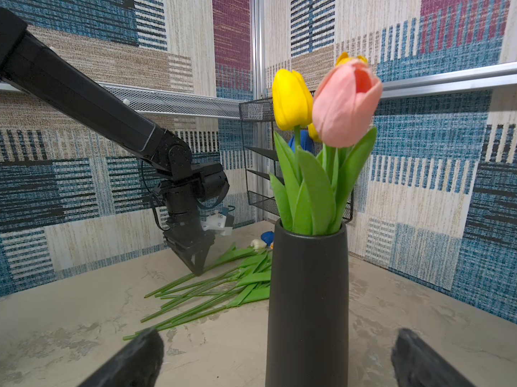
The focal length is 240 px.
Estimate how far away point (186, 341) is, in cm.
38.2
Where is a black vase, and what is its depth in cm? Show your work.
Position in the image: (306, 385)
Edge pixels: (268, 321), (347, 324)
Apparent span = √((347 − 268)² + (324 − 321)²) = 79 px
Actual span ≈ 8.0 cm
Distance = focal length × actual span / apparent span = 240 × 8.0 / 79 = 24.3 cm
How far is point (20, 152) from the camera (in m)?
0.522
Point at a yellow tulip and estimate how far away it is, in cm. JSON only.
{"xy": [291, 97], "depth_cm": 19.1}
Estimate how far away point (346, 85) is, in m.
0.126
